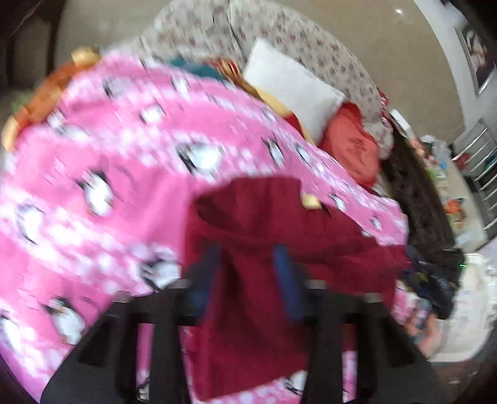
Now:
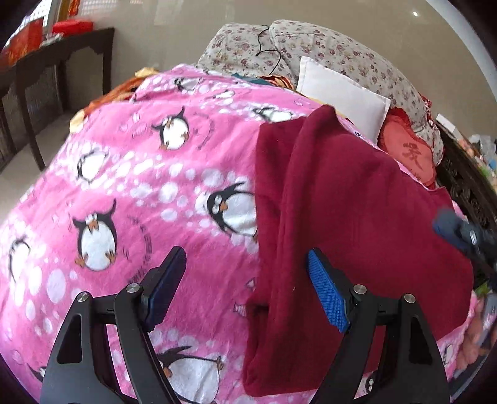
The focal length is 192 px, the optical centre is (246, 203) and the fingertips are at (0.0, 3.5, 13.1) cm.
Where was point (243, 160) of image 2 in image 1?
[168, 232]
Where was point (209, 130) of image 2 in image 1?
[132, 193]
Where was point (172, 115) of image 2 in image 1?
[94, 168]
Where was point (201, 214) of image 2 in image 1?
[137, 281]
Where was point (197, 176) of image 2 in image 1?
[127, 249]
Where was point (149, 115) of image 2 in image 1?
[71, 164]
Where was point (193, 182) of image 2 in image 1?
[125, 254]
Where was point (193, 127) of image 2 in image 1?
[115, 189]
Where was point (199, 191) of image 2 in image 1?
[132, 262]
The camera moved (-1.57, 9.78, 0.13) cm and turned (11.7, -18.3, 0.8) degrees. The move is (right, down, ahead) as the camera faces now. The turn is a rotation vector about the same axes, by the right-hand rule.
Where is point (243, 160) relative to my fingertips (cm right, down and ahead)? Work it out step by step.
Same point in image 1: (168, 232)
Lens distortion: small
With the camera's turn undone = (168, 232) rotated by (-11.7, 18.3, -0.8) degrees = (232, 271)
Shift in y = 271 − 160 = 111 px
Pixels from centre = 271 − 203 = 68 px
Depth = (focal length × move down − pixels from centre × move ahead) / shift = (192 × 9.78 − 68 × 0.13) / 111 = (1877.76 − 8.84) / 111 = 1868.92 / 111 = 16.8 cm
Right of the camera = (x − centre x) × depth / focal length = (243 − 246) × 16.8 / 192 = -0.3 cm
Down from the camera = (y − centre y) × depth / focal length = (160 − 203) × 16.8 / 192 = -3.8 cm
From the fingertips = (right, down, depth) − fingertips = (-0.3, -3.8, 16.8) − (0.0, 3.5, 13.1) = (-0.3, -7.3, 3.7) cm
If I closed now, would that point be between the fingertips? no
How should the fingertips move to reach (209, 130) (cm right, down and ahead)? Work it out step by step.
Same point in image 1: (132, 193)
Lens distortion: noticeable, but triangulation still works here
With the camera's turn undone = (132, 193) rotated by (-11.7, 18.3, -0.8) degrees = (203, 233)
Shift in y = 233 − 130 = 103 px
Pixels from centre = 233 − 203 = 30 px
Depth = (focal length × move down − pixels from centre × move ahead) / shift = (192 × 9.78 − 30 × 0.13) / 103 = (1877.76 − 3.9) / 103 = 1873.86 / 103 = 18.2 cm
Right of the camera ≈ -3.7 cm
Down from the camera ≈ -7.3 cm
From the fingertips = (right, down, depth) − fingertips = (-3.7, -7.3, 18.2) − (0.0, 3.5, 13.1) = (-3.7, -10.8, 5.1) cm
If I closed now, would that point be between the fingertips? no
